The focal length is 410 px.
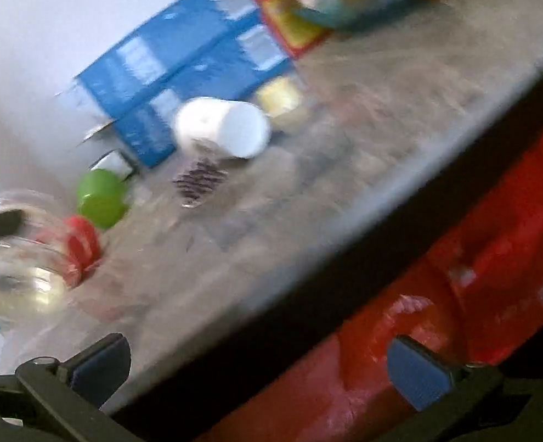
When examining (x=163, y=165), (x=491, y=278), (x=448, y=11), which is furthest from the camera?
(x=163, y=165)

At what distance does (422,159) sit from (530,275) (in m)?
0.257

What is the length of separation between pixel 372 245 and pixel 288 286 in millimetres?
48

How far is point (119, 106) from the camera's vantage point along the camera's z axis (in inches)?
23.51

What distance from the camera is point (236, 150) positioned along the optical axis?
14.00 inches

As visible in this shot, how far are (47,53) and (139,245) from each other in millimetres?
660

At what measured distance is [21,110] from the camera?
0.767 m

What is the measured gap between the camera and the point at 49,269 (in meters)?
0.235

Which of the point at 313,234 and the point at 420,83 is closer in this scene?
the point at 313,234

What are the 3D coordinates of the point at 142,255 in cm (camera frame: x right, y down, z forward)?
(-11.1, 2.9, 33.9)

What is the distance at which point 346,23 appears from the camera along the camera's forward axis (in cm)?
52.4

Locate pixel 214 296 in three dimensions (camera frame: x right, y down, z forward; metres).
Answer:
(-0.031, 0.040, 0.215)

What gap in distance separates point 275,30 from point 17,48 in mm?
575

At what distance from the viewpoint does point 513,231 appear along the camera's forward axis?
345mm

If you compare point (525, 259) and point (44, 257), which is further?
point (525, 259)

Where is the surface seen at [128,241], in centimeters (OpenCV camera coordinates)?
(-14.6, 2.0, 40.0)

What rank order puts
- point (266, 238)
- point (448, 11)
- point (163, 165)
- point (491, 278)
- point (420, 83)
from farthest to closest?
point (163, 165), point (448, 11), point (491, 278), point (420, 83), point (266, 238)

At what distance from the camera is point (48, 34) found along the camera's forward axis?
73.5 cm

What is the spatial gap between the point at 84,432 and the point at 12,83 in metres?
0.938

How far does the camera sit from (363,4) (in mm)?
479

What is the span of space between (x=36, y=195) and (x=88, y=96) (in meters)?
0.386

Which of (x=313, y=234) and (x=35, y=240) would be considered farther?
(x=35, y=240)

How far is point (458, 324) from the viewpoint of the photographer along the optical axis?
0.351 metres
